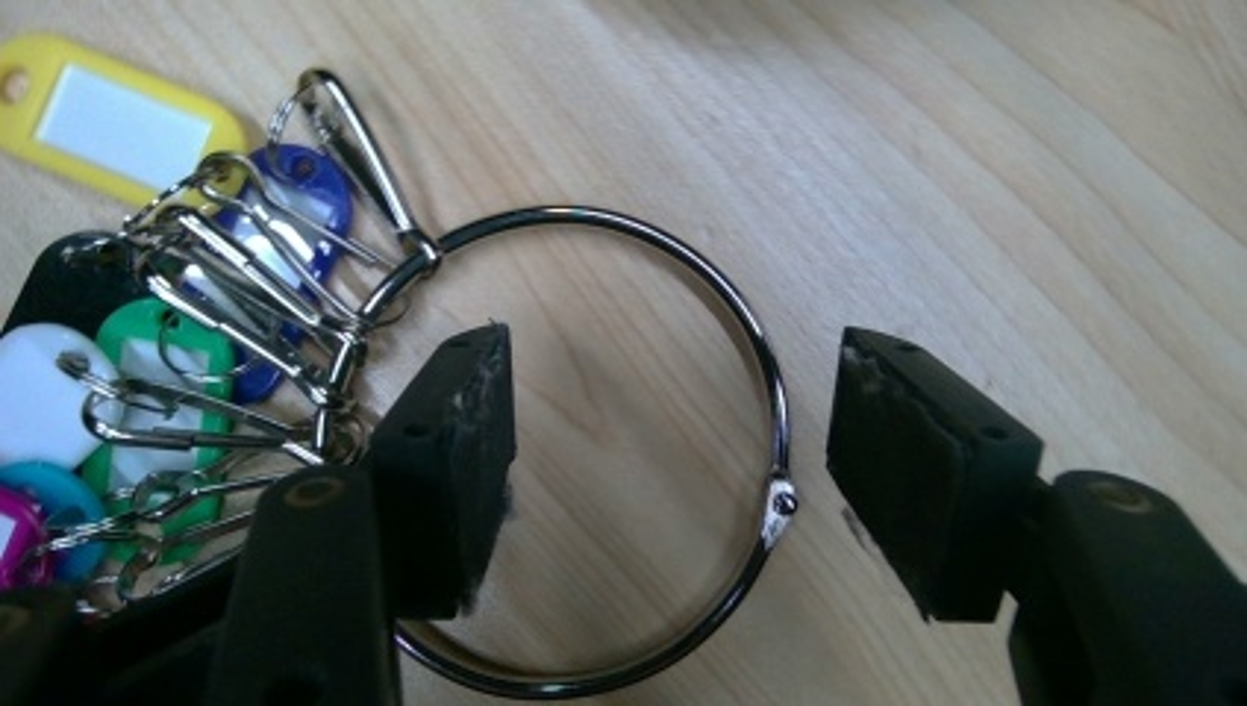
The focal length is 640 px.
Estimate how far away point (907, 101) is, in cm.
12.0
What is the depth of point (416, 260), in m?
0.112
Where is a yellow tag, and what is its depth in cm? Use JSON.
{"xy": [110, 125], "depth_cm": 10.6}
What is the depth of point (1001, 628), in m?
0.127
